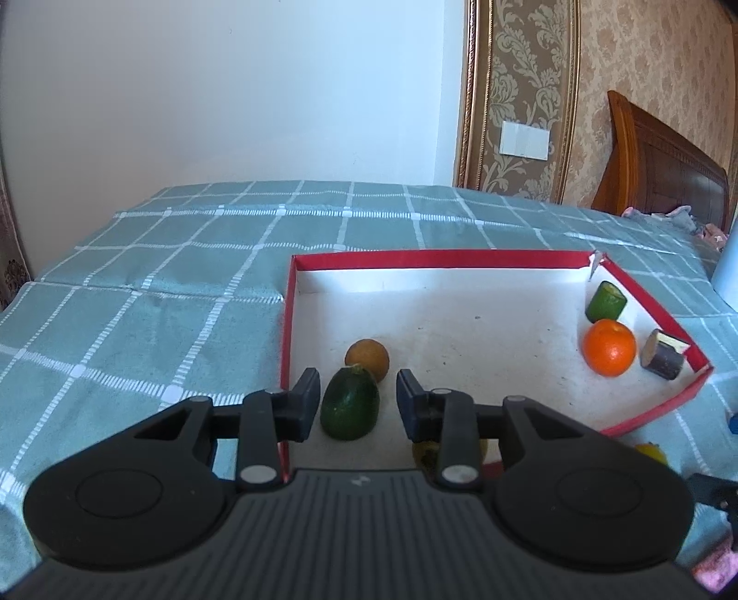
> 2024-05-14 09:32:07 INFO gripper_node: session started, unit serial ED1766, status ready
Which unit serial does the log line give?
ED1766
> Can you tell if the spot at pixel (347, 73) is more than 350 mm away from the camera? Answer yes or no.
yes
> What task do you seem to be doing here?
You seem to be picking up or sorting fruit and vegetable items in a shallow box.
> Determine the distance from the spot at pixel (515, 362) to the dark green fruit @ (350, 404). No need to be exact.
It's about 129 mm.
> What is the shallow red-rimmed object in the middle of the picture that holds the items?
Box
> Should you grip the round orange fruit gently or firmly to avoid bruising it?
Gently
